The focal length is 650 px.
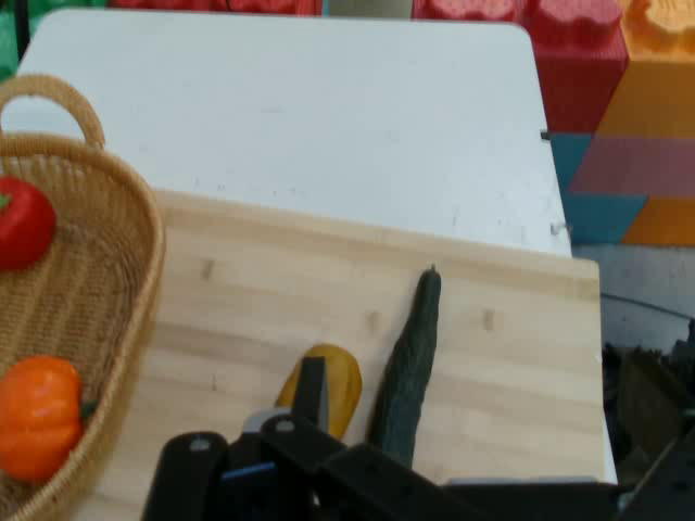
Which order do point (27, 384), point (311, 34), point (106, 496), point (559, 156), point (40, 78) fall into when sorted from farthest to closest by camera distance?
1. point (559, 156)
2. point (311, 34)
3. point (40, 78)
4. point (106, 496)
5. point (27, 384)

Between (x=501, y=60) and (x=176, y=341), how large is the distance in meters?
0.48

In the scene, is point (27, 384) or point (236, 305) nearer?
point (27, 384)

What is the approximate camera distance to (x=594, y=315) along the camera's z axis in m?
0.55

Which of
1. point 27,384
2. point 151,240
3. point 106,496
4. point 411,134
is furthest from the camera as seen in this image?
point 411,134

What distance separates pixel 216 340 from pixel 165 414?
0.229 feet

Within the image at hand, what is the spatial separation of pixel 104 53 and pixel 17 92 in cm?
21.1

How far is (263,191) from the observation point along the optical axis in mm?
631

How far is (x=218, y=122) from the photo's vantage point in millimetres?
685

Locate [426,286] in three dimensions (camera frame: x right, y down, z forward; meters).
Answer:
(0.065, 0.022, 0.548)

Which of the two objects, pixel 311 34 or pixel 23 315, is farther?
pixel 311 34

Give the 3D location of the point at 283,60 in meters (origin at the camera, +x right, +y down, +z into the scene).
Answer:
(-0.072, -0.226, 0.744)

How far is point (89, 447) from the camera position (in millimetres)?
407

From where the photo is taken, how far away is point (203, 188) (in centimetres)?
63.3

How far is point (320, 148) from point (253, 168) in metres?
0.07

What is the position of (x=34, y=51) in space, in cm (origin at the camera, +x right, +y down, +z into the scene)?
(-35.3, -23.5, 74.6)

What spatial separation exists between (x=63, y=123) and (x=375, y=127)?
320 mm

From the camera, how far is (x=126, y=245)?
1.842ft

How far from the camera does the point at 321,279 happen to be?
1.867 feet

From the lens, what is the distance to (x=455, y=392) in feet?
1.68

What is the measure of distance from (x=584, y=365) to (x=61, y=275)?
0.44m

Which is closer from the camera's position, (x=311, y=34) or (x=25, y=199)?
(x=25, y=199)

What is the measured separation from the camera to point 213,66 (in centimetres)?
73.5
